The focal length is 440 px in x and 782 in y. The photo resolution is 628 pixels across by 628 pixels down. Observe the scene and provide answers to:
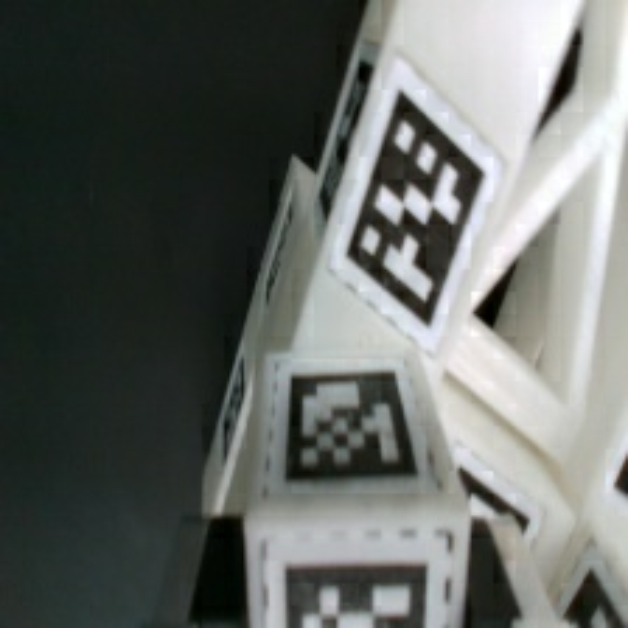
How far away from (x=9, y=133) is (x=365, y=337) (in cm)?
15.6

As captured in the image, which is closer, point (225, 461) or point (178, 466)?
point (225, 461)

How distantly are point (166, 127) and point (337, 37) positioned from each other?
69 millimetres

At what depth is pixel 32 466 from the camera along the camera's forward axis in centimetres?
19.6

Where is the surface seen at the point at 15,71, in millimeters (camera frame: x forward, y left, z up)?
(164, 113, 50)

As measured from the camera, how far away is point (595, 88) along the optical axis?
0.095 meters

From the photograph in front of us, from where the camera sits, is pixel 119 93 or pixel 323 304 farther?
pixel 119 93

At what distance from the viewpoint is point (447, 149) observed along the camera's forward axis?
8.1cm

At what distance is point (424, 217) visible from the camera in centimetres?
8.3

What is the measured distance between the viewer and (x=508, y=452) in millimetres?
100

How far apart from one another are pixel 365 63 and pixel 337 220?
21 mm

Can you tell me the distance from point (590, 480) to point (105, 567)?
0.200 meters

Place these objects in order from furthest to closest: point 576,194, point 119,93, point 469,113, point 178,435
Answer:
1. point 178,435
2. point 119,93
3. point 576,194
4. point 469,113

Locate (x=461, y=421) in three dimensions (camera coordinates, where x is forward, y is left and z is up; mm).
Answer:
(97, -31, -14)

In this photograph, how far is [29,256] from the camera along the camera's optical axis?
0.178m

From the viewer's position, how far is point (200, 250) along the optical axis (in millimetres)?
183

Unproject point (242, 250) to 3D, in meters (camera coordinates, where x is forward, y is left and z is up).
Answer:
(0.184, 0.032, 0.014)

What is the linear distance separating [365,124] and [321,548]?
0.043 metres

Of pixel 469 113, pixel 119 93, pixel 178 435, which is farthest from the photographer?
pixel 178 435

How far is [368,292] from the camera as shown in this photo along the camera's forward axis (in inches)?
3.36

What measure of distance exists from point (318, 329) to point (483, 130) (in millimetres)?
37

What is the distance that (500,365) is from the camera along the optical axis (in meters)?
0.101

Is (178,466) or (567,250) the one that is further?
(178,466)
